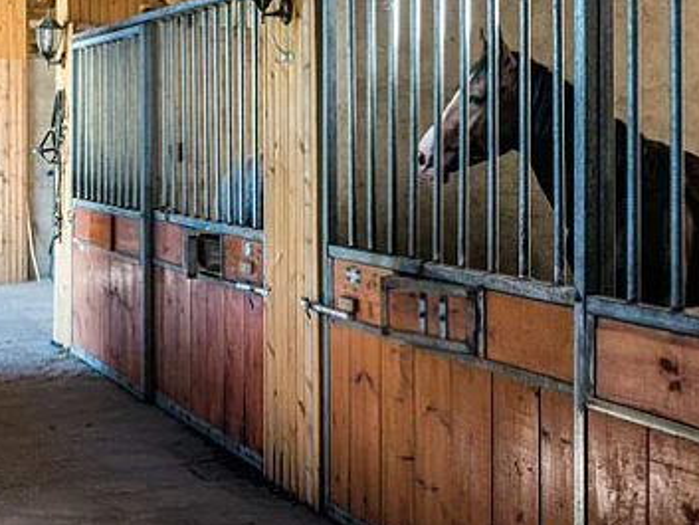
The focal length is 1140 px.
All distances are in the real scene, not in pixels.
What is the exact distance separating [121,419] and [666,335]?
3.20 metres

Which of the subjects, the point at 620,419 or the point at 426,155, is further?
the point at 426,155

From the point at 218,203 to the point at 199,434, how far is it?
97cm

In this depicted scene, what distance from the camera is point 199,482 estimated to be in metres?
4.06

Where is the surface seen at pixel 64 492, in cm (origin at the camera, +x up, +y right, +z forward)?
(-78, -97, 388)

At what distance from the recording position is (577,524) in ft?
8.36

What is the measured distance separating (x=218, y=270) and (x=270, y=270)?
0.66 m

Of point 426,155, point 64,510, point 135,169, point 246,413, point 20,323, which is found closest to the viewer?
point 426,155

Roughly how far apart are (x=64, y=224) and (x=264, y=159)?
2.99m

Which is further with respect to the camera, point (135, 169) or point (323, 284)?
point (135, 169)

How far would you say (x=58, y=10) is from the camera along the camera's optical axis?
684 cm

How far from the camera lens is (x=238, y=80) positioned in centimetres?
444

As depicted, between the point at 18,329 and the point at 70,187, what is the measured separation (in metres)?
1.24

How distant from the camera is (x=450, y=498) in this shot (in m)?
3.03

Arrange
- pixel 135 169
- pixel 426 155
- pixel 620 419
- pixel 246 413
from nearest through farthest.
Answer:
pixel 620 419
pixel 426 155
pixel 246 413
pixel 135 169

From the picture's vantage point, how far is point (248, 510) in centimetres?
375

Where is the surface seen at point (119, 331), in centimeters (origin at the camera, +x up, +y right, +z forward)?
(-35, -115, 568)

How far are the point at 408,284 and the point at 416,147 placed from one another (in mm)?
403

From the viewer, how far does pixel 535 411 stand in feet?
8.85

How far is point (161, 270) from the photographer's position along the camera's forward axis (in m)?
5.22

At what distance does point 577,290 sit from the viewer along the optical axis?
251cm

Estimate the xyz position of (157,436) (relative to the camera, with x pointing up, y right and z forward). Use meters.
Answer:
(-0.72, -0.79, 4.70)

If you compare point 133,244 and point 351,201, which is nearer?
point 351,201
